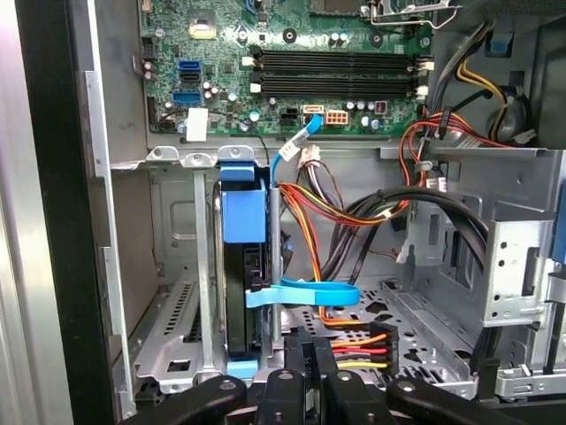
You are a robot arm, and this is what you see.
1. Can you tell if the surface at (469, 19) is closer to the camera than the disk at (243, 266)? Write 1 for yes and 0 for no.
0
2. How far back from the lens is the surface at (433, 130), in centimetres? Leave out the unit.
30.6
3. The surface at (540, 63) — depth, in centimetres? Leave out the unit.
32.4
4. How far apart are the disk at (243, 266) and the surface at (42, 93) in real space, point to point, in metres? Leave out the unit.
0.117
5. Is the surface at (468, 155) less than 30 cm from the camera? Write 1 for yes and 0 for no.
1
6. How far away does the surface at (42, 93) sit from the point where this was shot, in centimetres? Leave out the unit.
14.0
